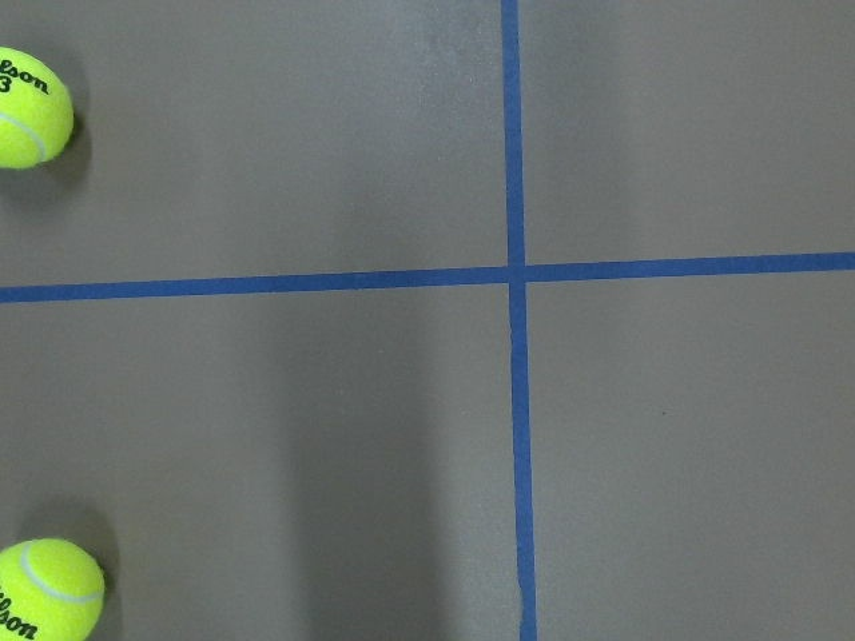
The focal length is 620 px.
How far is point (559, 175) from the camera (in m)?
0.364
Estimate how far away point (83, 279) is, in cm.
39.0
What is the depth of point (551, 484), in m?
0.362
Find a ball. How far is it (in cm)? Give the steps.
Pixel: (36, 112)
Endpoints: (36, 59), (36, 164)
Size in the image = 164 - 59 = 105 px
Physical size ~ 6.0 cm
Distance from the camera = focal length * physical size / size in the image = 620 * 6.0 / 105 = 35.4 cm
